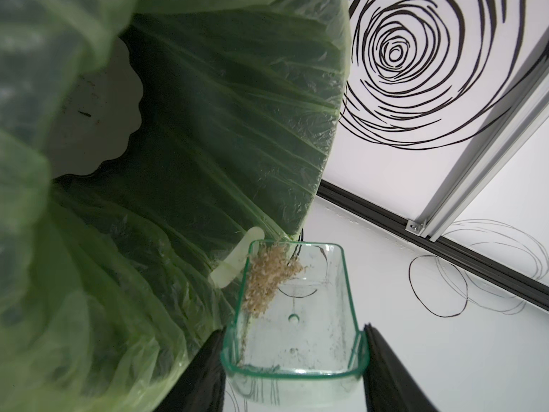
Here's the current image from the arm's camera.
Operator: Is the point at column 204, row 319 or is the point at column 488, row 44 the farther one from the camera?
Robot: The point at column 488, row 44
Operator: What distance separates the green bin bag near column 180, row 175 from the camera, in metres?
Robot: Around 0.246 m
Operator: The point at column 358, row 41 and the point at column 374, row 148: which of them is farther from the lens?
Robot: The point at column 374, row 148
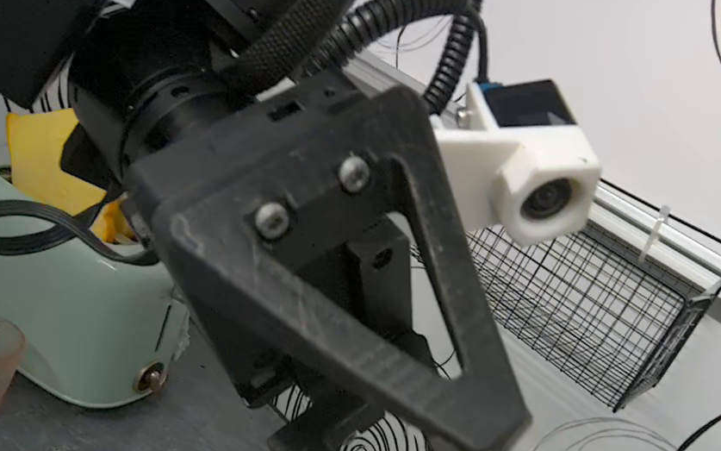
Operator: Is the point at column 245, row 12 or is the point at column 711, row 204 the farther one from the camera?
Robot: The point at column 711, row 204
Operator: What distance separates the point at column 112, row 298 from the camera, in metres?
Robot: Around 0.570 m
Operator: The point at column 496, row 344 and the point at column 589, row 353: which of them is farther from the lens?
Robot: The point at column 589, row 353
